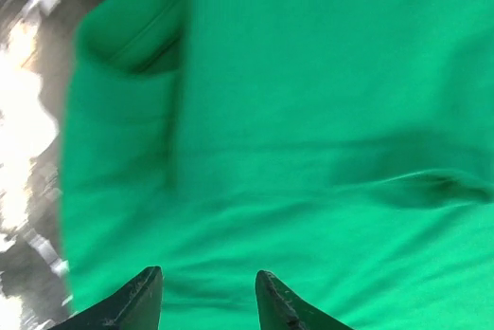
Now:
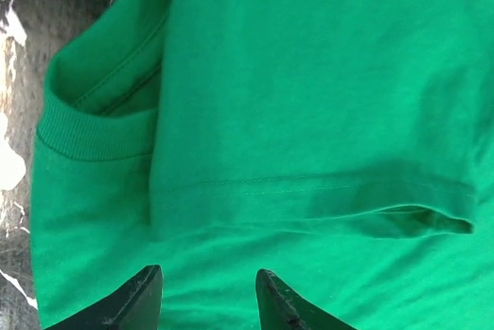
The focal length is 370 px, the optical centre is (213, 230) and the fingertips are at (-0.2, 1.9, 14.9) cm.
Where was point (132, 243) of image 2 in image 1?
[159, 205]
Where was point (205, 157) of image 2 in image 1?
[227, 122]
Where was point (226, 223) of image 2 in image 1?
[247, 190]
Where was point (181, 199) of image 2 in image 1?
[203, 165]
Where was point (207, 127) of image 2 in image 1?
[230, 91]
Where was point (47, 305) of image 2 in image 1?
[77, 267]
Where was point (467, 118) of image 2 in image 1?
out of view
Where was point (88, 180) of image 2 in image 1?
[115, 143]
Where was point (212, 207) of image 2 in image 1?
[234, 173]
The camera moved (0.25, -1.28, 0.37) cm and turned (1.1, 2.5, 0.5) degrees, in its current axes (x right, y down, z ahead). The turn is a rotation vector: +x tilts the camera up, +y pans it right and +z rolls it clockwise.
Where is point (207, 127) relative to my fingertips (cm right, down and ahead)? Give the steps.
In image 1: (230, 91)
Lens distortion: small
Without the rotation = (230, 91) rotated by (-1.1, -2.5, -0.5) degrees = (213, 99)
Disparity in y = 99 − 127 = -28 px
Pixels from centre = 99 − 230 = -131 px
Depth = (focal length × move down − pixels from centre × move ahead) / disparity = (370 × (-1.28) − (-131) × 0.37) / (-28) = (-473.6 − (-48.47)) / (-28) = -425.13 / (-28) = 15.2 cm
Right of the camera = (x − centre x) × depth / focal length = (207 − 213) × 15.2 / 370 = -0.2 cm
Down from the camera = (y − centre y) × depth / focal length = (127 − 230) × 15.2 / 370 = -4.2 cm
Offset = (right, down, depth) − fingertips = (-0.2, -4.2, 15.2) − (-0.2, 1.9, 14.9) = (0.0, -6.1, 0.3) cm
Would the fingertips close on that exact spot? no
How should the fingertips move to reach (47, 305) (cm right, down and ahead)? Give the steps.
In image 1: (77, 267)
Lens distortion: small
Without the rotation = (77, 267) rotated by (-1.1, -2.5, -0.5) degrees = (58, 276)
Disparity in y = 276 − 305 = -29 px
Pixels from centre = 276 − 230 = 46 px
Depth = (focal length × move down − pixels from centre × move ahead) / disparity = (370 × (-1.28) − 46 × 0.37) / (-29) = (-473.6 − 17.02) / (-29) = -490.62 / (-29) = 16.9 cm
Right of the camera = (x − centre x) × depth / focal length = (47 − 213) × 16.9 / 370 = -7.6 cm
Down from the camera = (y − centre y) × depth / focal length = (305 − 230) × 16.9 / 370 = 3.4 cm
Offset = (right, down, depth) − fingertips = (-7.6, 3.4, 16.9) − (-0.2, 1.9, 14.9) = (-7.4, 1.5, 2.0) cm
Would the fingertips close on that exact spot? no
